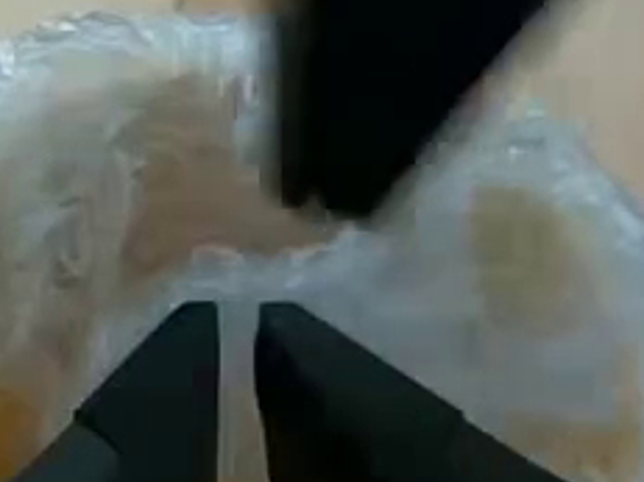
Camera-to-pixel column 32, row 9 range? Answer in mm. 254 millimeters
please estimate depth for pixel column 154, row 422
Answer in mm. 73 millimeters
Depth-wise, which is further back, pixel column 210, row 327 or pixel column 76, row 475? pixel column 210, row 327
Give the depth of pixel column 32, row 475 relative to the camera. Answer in mm. 63 millimeters
Estimate depth: pixel column 330, row 371. Answer in mm. 87 millimeters
